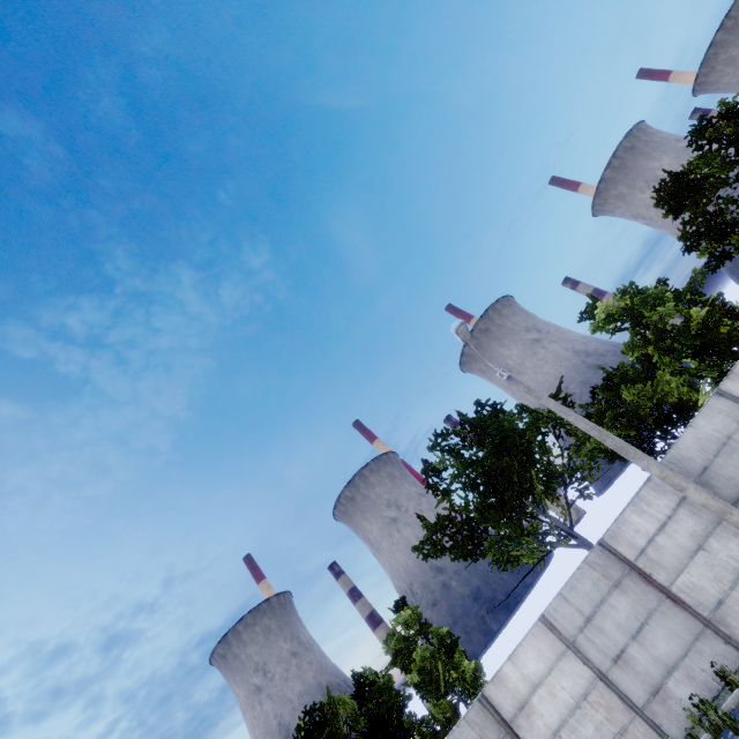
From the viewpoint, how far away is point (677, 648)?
973 centimetres

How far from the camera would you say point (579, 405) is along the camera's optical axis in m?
19.5

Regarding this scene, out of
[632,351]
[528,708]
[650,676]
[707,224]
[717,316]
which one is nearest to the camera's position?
[650,676]

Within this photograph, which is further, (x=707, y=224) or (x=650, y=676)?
(x=707, y=224)

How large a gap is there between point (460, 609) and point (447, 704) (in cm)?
6723

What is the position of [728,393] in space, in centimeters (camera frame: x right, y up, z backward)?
(1078, -71, -1111)

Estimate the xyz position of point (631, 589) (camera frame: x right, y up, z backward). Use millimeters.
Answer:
(7432, -6251, -10500)

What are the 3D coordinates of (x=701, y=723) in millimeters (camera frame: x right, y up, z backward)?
(8086, -8620, -9000)

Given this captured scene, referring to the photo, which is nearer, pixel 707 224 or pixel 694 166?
pixel 707 224

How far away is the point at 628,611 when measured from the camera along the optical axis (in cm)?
1036

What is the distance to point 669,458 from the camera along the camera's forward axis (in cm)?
1117

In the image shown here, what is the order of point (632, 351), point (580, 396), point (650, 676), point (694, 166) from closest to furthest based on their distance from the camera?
point (650, 676), point (632, 351), point (694, 166), point (580, 396)

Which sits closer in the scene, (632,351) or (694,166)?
(632,351)

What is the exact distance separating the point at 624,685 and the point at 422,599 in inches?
3118

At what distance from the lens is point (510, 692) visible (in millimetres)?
10773

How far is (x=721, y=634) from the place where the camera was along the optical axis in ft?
31.1

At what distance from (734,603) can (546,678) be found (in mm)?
5299

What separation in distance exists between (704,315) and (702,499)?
646 cm

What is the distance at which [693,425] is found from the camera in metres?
11.2

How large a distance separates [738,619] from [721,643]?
2.50 feet

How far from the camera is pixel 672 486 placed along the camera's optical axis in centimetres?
989

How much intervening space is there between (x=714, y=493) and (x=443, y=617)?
7757 centimetres

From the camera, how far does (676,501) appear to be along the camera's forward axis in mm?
10734
